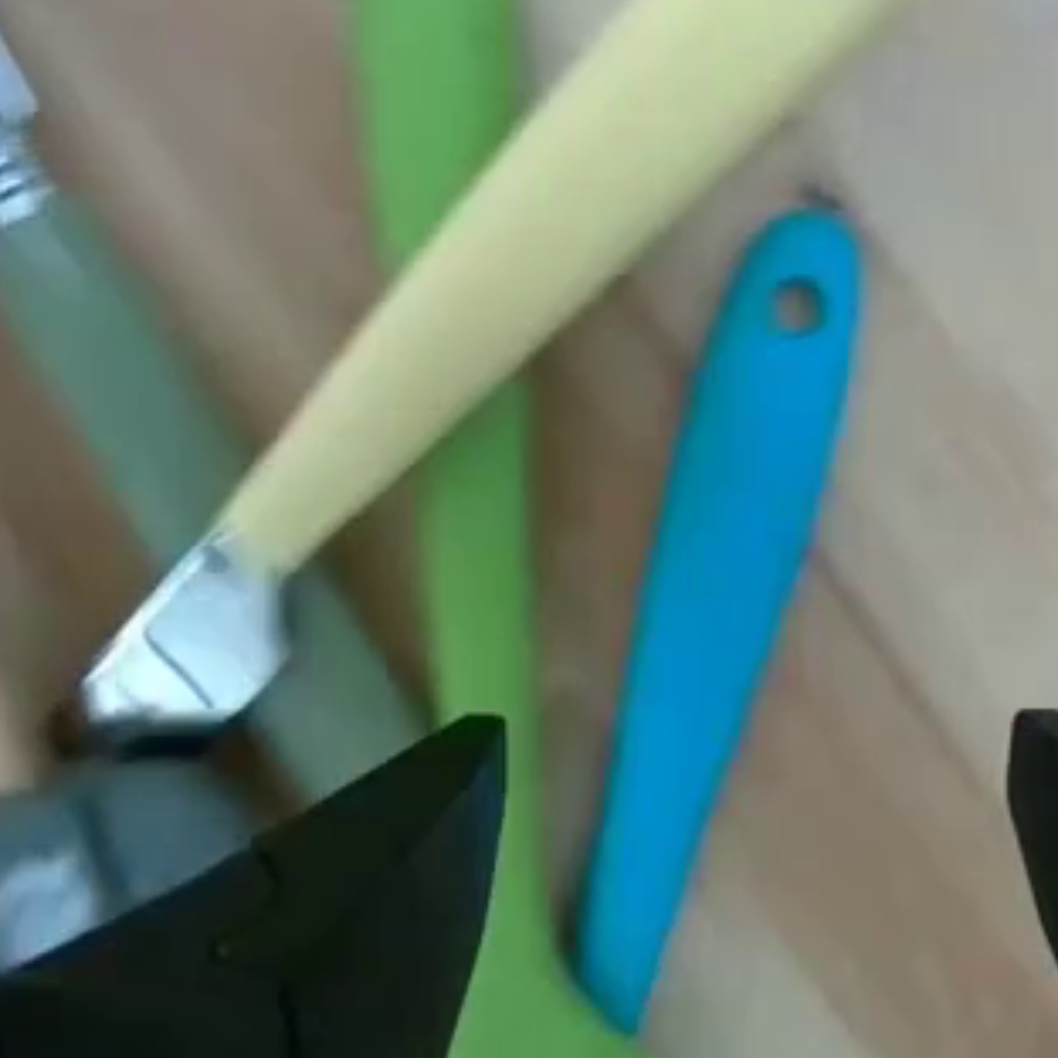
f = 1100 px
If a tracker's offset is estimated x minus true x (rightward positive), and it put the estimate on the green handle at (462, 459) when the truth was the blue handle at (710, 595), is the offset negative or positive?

negative

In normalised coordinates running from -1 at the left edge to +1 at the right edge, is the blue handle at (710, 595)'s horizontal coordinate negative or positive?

positive

